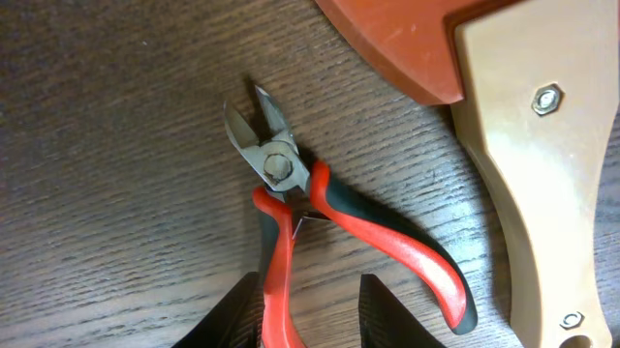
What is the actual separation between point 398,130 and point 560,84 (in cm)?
4.0

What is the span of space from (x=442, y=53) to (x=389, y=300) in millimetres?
61

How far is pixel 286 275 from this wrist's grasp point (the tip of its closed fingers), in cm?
0.9

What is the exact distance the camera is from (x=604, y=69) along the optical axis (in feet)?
0.244

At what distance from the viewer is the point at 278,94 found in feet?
0.300

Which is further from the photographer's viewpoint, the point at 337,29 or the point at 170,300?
the point at 170,300

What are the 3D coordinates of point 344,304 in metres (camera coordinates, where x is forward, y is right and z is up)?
(0.119, 0.014, -0.050)

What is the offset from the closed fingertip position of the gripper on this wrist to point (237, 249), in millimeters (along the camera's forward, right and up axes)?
(15, -24, 8)

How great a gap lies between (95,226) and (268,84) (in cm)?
7.7

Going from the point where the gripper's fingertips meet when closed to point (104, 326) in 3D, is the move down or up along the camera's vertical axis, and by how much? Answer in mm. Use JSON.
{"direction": "down", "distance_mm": 25}

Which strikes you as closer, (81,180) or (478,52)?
(478,52)

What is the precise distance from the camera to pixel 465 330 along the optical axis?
109 mm

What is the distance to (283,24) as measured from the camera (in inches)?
3.38

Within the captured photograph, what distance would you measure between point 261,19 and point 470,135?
0.066 metres

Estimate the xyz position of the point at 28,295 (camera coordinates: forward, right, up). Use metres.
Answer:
(0.116, -0.104, -0.046)

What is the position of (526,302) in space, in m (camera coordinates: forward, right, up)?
(0.107, 0.076, -0.045)

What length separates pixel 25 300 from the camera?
0.117 metres

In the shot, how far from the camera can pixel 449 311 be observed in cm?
10.6

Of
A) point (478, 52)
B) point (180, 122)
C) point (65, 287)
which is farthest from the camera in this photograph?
point (65, 287)

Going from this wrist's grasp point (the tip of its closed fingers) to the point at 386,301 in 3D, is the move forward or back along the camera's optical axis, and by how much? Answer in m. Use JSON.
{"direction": "back", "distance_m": 0.022}

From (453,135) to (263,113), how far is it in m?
0.059

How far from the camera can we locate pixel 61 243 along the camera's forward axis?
10.8cm

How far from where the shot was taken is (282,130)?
86mm

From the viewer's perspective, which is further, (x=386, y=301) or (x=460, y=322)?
(x=460, y=322)

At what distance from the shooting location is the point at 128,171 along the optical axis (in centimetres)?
9.9

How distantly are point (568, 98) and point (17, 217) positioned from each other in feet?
0.549

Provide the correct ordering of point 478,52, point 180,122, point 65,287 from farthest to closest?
point 65,287, point 180,122, point 478,52
